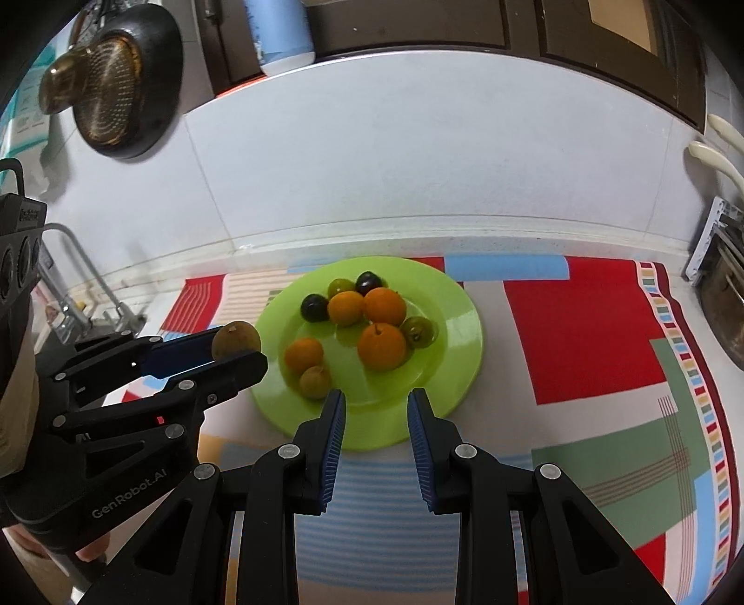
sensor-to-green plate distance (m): 0.22
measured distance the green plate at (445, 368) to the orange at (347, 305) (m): 0.11
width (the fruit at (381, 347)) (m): 0.04
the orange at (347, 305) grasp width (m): 0.03
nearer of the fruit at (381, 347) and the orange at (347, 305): fruit
